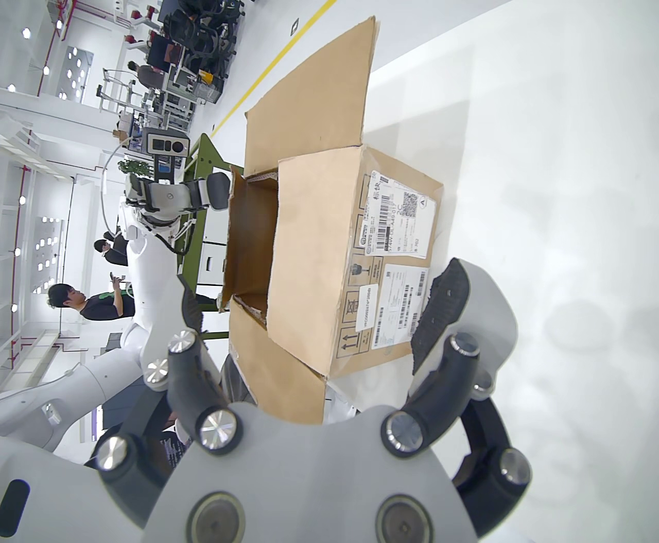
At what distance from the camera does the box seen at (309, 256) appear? 27.2 cm.
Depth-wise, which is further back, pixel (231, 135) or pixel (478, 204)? Pixel (231, 135).
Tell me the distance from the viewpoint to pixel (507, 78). 26.2 cm.
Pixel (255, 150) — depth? 41.3 cm.
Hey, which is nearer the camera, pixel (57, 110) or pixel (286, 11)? Pixel (286, 11).
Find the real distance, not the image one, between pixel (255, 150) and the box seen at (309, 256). 25.2 cm.
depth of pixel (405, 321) 31.0 cm.
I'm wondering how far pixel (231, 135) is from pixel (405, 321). 352.5 cm.
